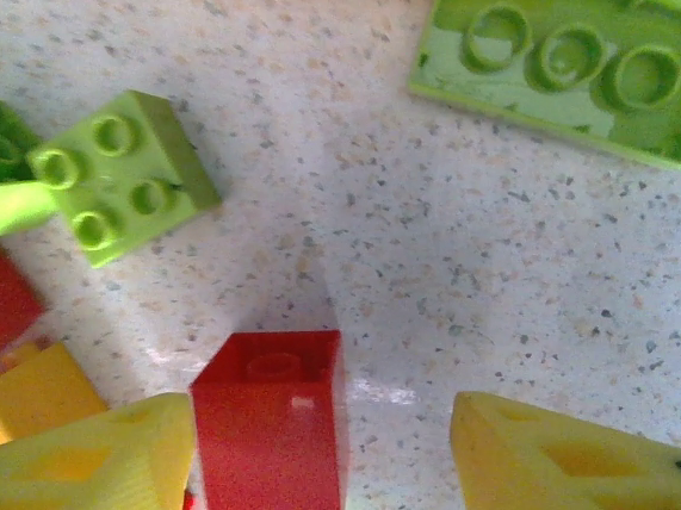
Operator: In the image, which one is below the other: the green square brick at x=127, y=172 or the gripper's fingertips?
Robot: the gripper's fingertips
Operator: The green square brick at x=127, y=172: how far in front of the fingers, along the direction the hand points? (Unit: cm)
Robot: approx. 3.5 cm
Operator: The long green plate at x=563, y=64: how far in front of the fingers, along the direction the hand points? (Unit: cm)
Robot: approx. 4.1 cm
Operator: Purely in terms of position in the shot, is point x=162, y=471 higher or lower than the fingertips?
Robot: lower
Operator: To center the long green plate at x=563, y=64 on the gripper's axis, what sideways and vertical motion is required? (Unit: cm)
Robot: right 5.4 cm / up 6.2 cm
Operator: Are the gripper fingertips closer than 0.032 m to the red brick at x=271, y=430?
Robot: yes
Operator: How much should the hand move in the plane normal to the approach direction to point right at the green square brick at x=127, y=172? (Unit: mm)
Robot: left 45 mm / up 39 mm
